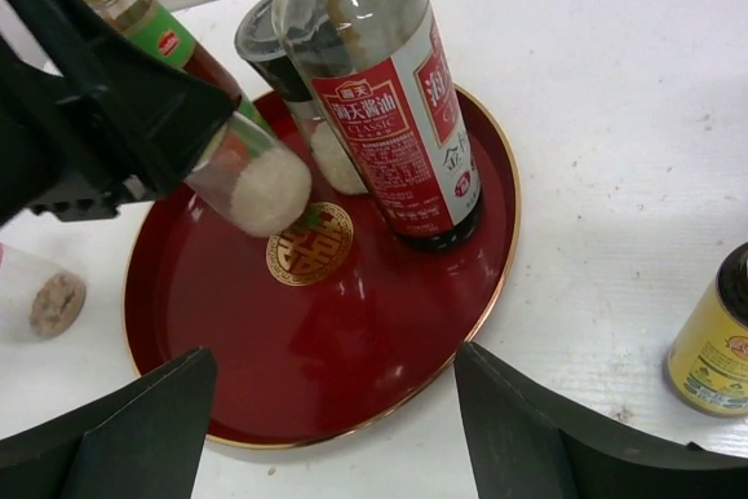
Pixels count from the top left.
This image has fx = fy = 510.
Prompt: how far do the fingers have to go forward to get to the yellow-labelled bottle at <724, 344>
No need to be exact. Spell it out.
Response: Two centimetres.

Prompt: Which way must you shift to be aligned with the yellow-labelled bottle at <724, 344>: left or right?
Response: Right.

